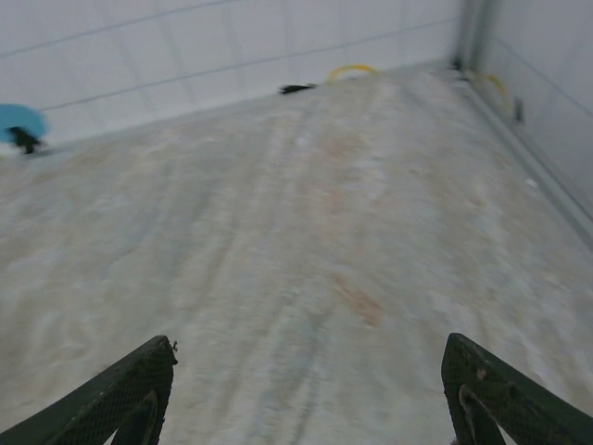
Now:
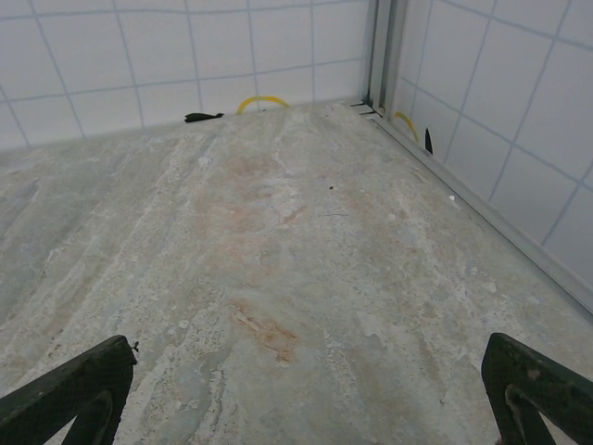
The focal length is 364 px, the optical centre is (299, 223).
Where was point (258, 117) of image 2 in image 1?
[348, 91]
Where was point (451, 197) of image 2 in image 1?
[531, 183]
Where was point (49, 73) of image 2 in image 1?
[171, 61]
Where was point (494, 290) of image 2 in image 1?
[554, 281]
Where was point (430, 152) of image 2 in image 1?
[519, 122]
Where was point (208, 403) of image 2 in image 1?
[316, 349]
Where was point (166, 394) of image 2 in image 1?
[286, 340]
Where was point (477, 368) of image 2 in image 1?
[524, 345]
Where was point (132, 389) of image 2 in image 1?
[263, 335]
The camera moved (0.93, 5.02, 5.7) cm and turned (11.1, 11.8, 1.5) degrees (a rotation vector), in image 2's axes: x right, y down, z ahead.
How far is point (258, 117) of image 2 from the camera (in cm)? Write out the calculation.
Match in image 1: (348, 91)
Lens distortion: small
With the camera's turn undone = (348, 91) rotated by (-11.1, -11.8, -1.5) degrees = (270, 167)
Disparity in y = 167 − 117 = 50 px
Pixels from centre = 167 − 223 = -56 px
Depth = (focal length × move down − pixels from centre × move ahead) ÷ disparity = (364 × 5.02 − (-56) × 5.7) ÷ 50 = (1827.28 − (-319.2)) ÷ 50 = 2146.48 ÷ 50 = 42.9 cm
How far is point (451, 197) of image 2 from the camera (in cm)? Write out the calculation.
Match in image 1: (531, 183)
Lens distortion: small
With the camera's turn undone = (531, 183) rotated by (-11.1, -11.8, -1.5) degrees = (436, 250)
Disparity in y = 250 − 197 = 53 px
Pixels from centre = 250 − 223 = 27 px
Depth = (focal length × move down − pixels from centre × move ahead) ÷ disparity = (364 × 5.02 − 27 × 5.7) ÷ 53 = (1827.28 − 153.9) ÷ 53 = 1673.38 ÷ 53 = 31.6 cm
